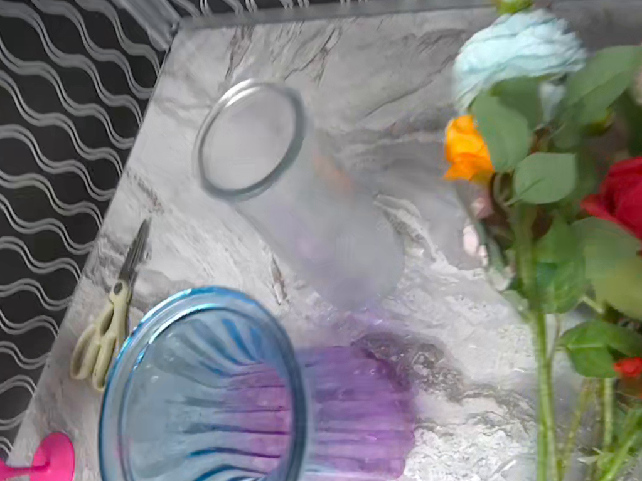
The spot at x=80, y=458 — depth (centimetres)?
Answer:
44.1cm
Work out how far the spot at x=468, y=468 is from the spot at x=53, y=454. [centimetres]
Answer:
45.4cm
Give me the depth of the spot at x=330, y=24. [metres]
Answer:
0.508m
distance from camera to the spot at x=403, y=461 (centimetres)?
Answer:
31.9cm
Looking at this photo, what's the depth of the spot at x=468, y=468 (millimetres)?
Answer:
306mm
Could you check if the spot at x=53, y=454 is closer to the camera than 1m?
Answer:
Yes
